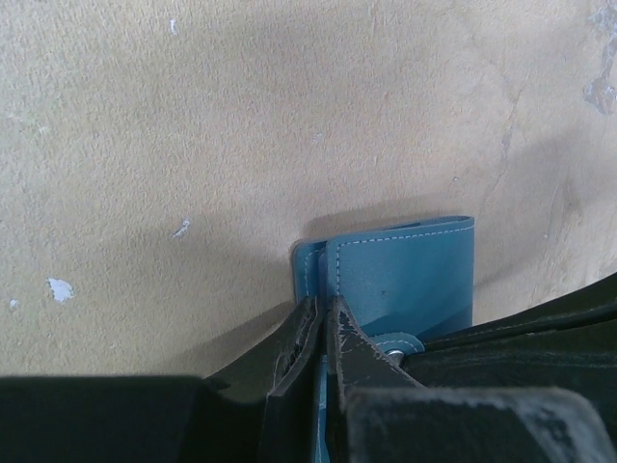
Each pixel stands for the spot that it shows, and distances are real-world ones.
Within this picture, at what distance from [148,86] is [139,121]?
0.010 m

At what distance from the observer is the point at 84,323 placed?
0.126 m

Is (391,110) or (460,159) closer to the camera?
(391,110)

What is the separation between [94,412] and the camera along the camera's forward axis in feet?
0.106

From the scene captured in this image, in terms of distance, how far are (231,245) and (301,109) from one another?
0.170ft

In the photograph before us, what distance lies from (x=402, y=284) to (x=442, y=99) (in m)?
0.079

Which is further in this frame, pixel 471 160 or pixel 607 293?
pixel 471 160

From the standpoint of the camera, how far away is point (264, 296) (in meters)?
0.150

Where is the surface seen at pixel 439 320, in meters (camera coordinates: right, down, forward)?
(0.055, 0.037, 0.169)

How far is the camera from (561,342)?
0.376ft

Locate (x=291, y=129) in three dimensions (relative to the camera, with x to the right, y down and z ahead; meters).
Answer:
(-0.005, -0.035, 0.143)

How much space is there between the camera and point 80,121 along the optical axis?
0.117 m

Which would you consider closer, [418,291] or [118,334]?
[118,334]

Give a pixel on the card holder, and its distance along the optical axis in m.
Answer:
(404, 275), 0.158 m

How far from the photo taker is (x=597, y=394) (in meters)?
0.111

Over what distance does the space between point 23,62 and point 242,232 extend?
2.85 inches

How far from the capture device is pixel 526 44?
0.185 meters

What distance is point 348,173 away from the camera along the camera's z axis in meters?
0.156
